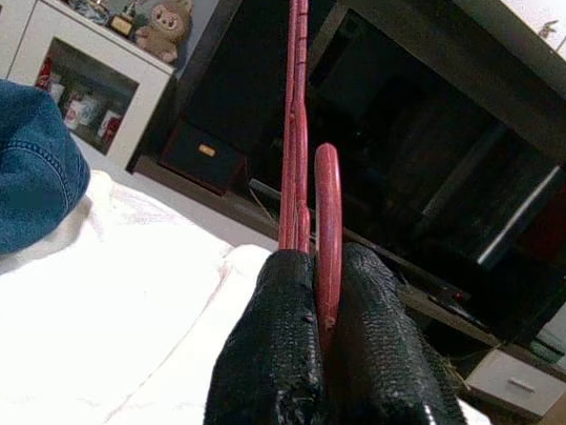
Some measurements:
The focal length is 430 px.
Report the depth value at the surface at column 183, row 20. No need to be exact.
=> 1411 mm
How far is the surface at column 165, row 256 away from the surface at column 183, row 20? No need to be exact.
=> 1221 mm
Estimate the real-world distance between the surface at column 34, row 274 and the surface at column 134, row 116. No need to be exact.
=> 982 mm
What's the camera depth reading for the surface at column 86, row 304? No need to be exact.
=> 313 mm
Report the depth value at the surface at column 20, row 282. No need to be exact.
=> 293 mm
